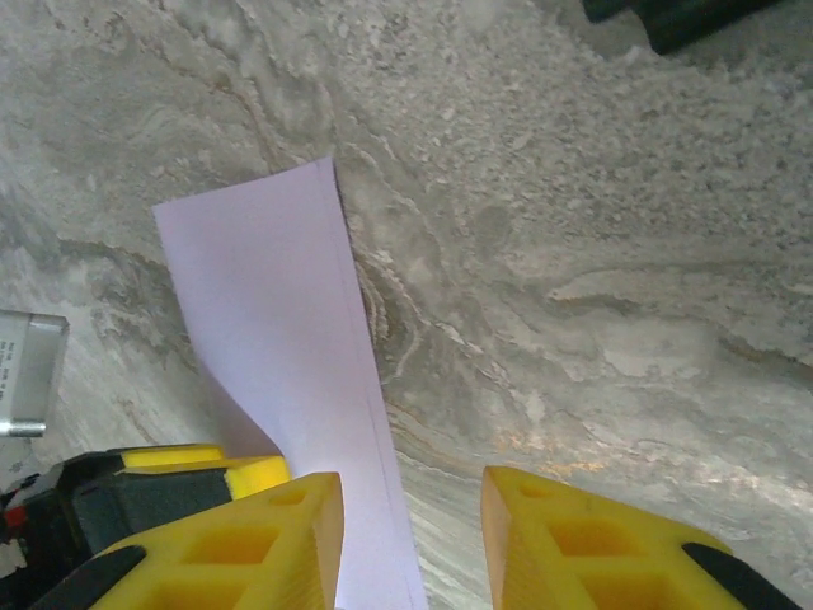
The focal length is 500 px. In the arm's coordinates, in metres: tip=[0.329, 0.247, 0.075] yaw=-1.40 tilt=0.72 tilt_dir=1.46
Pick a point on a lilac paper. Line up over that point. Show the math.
Lilac paper: at (258, 250)
Going straight down, the gripper lands at: (546, 391)
Error right in the picture: about -0.124 m
Error up in the picture: about 0.029 m
Picture right, in the arm's axes = (cos(yaw), sin(yaw)) = (cos(-1.40), sin(-1.40)) = (0.170, -0.985)
Picture up, in the arm's axes = (-sin(yaw), cos(yaw)) = (0.985, 0.170)
Move = error right * picture right + error up * picture up = -0.124 * (0.170, -0.985) + 0.029 * (0.985, 0.170) = (0.007, 0.127) m
New position = tip + move = (0.329, 0.247) + (0.007, 0.127) = (0.336, 0.374) m
Length of the move = sqrt(0.007^2 + 0.127^2) = 0.127 m
Lined up before the move (within 0.02 m)? 0.127 >= 0.02, so no
